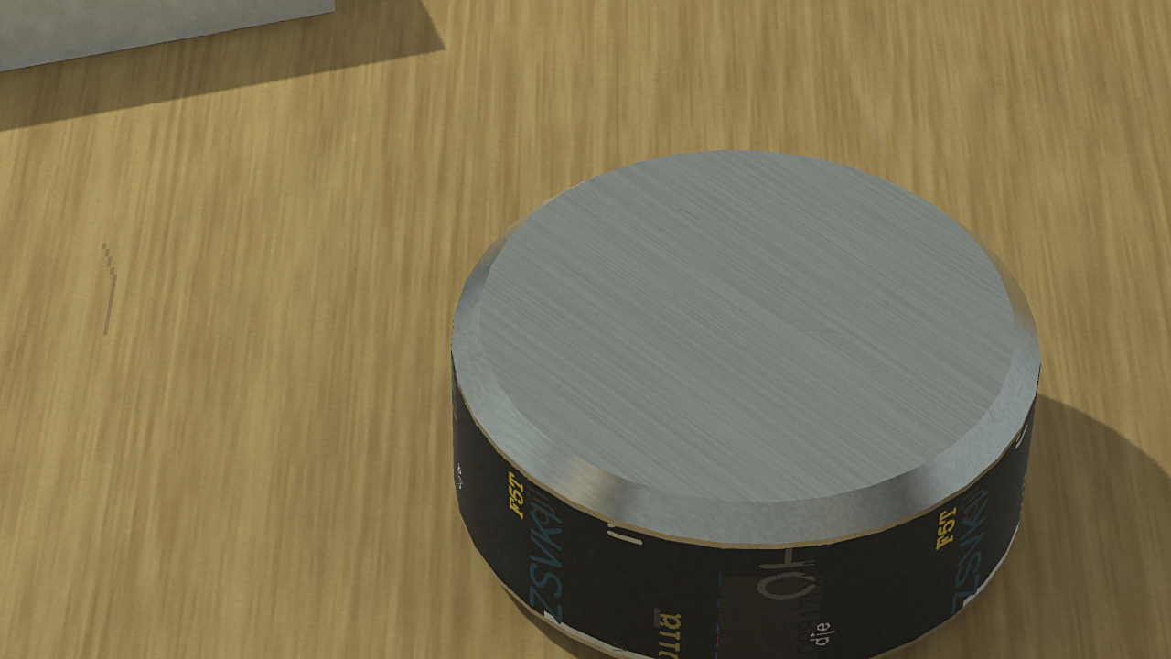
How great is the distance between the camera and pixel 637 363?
1.597 ft

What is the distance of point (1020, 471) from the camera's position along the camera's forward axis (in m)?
0.493

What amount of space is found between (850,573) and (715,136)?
13.0 centimetres

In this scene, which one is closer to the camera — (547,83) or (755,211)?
(755,211)

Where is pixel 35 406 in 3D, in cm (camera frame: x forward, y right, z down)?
(53.0, -8.5, 1.2)

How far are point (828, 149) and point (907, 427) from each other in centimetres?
11.2

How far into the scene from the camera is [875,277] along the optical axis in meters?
0.501

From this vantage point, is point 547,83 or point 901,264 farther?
point 547,83

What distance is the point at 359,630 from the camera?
1.626 ft

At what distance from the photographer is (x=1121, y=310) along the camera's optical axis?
550 millimetres

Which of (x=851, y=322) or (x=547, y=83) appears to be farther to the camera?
(x=547, y=83)

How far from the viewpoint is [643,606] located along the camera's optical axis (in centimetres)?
47.7

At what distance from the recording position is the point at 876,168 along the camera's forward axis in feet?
1.892

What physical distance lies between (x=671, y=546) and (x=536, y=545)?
24mm

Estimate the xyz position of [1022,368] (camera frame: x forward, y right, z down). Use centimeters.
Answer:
(48.9, 6.2, 0.6)

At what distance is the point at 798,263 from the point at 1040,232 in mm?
75

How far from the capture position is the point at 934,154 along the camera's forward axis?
0.580 meters

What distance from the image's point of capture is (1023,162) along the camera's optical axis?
57.8cm

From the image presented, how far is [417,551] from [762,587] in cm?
6.1

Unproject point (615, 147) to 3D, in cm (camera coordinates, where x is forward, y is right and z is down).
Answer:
(58.0, 0.5, -3.1)

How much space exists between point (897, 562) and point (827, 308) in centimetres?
4.2
